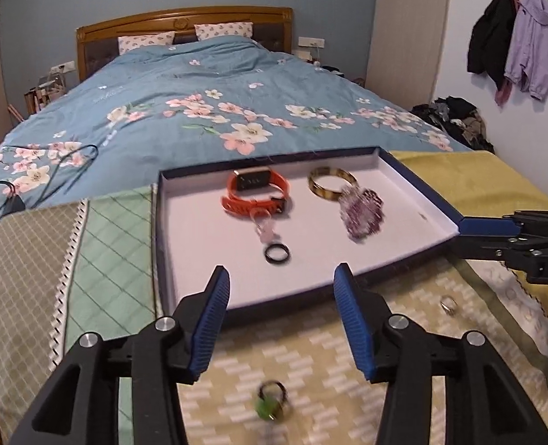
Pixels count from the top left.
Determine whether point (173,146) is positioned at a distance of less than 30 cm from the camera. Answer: No.
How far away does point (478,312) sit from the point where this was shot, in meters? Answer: 0.187 m.
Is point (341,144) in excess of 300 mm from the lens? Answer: Yes.
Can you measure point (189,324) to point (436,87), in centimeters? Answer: 220.9 cm.
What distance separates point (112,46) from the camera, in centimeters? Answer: 146.7 cm.
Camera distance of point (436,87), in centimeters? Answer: 158.4 cm.
